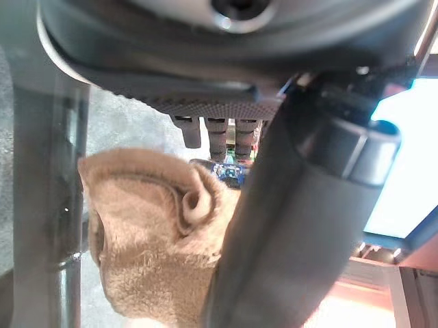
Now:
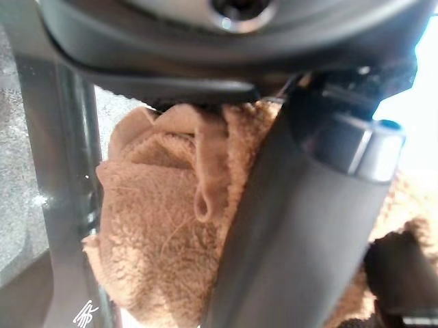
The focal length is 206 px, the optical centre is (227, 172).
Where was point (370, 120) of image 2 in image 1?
on the gripper
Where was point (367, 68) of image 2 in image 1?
on the gripper
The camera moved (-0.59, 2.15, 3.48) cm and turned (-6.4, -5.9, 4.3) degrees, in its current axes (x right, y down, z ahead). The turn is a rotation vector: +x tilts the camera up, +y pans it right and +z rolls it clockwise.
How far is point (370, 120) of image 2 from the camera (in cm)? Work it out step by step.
Match in image 1: it moves with the camera, so can't triangulate
Estimated depth ≈ 5.2 cm
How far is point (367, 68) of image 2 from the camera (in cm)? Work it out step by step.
Match in image 1: it moves with the camera, so can't triangulate
Estimated depth ≈ 5.0 cm
